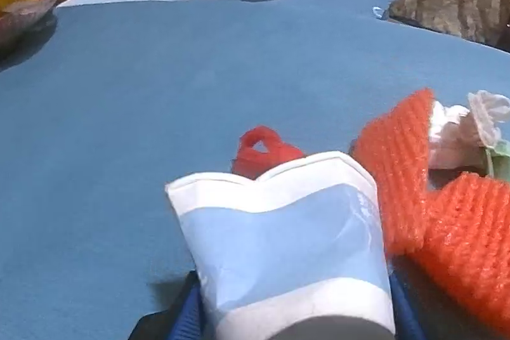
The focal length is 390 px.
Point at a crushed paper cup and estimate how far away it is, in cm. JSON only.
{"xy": [289, 259], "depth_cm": 10.7}
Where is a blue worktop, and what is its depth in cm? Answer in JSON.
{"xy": [11, 158], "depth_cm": 26.1}
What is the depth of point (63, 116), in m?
0.307
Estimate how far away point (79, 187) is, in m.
0.246
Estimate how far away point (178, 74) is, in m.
0.371
